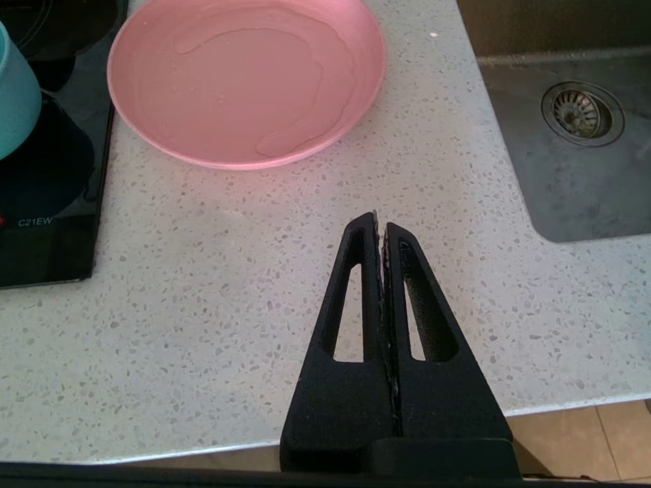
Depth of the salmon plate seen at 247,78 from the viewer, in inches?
14.0 in

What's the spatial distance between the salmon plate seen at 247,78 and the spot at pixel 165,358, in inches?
8.8 in

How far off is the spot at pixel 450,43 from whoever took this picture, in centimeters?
37.9 cm

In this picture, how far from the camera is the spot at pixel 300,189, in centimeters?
31.4 cm

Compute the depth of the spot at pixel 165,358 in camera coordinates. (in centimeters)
26.3 cm

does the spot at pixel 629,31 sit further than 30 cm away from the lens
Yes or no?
Yes

